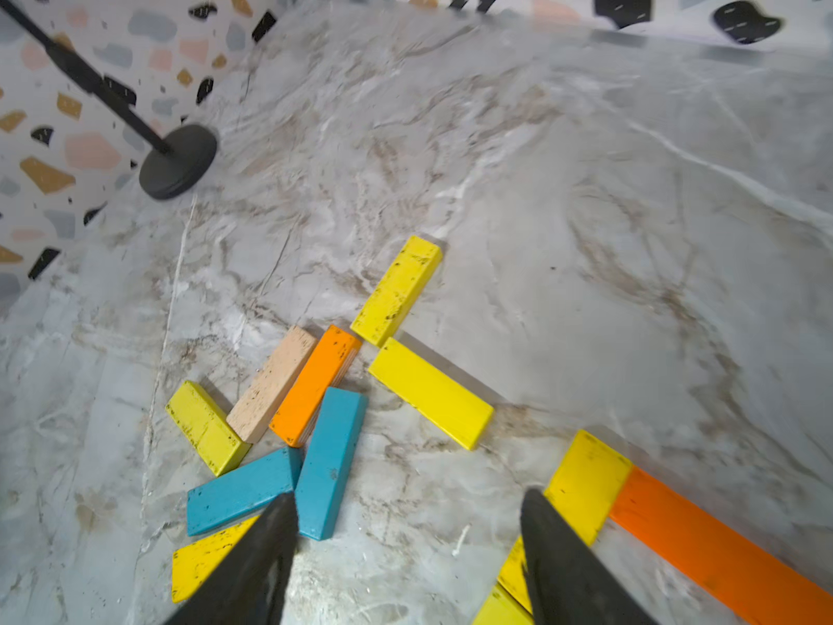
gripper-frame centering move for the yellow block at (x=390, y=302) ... left: 1.7cm, down: 2.9cm
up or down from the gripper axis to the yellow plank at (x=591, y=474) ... down
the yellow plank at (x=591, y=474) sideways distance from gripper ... right: 9.8cm
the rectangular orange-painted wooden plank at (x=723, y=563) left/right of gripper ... right
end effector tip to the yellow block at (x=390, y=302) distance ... 18.6cm
